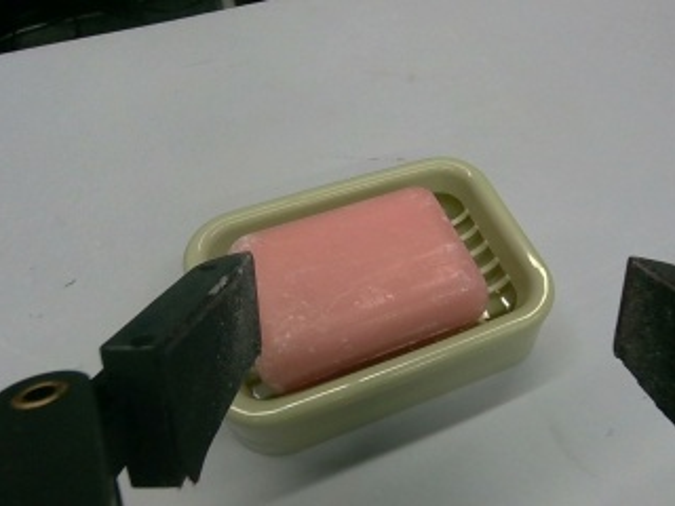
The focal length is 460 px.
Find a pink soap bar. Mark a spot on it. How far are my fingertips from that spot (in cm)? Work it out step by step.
Where the fingertips would meet: at (434, 279), depth ≈ 11.2 cm
Pink soap bar: at (372, 283), depth ≈ 14.4 cm
Forward = object depth - fingertip depth = 14.4 - 11.2 = 3.2 cm
Right of the fingertips ≈ -1.6 cm
Down from the fingertips ≈ 0.3 cm
Distance = √(forward² + right² + down²) = √(3.2² + (-1.6)² + 0.3²) = 3.6 cm
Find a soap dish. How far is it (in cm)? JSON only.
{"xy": [281, 424], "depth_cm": 13.6}
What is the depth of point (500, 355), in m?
0.161
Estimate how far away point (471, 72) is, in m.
0.279
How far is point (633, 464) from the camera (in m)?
0.157
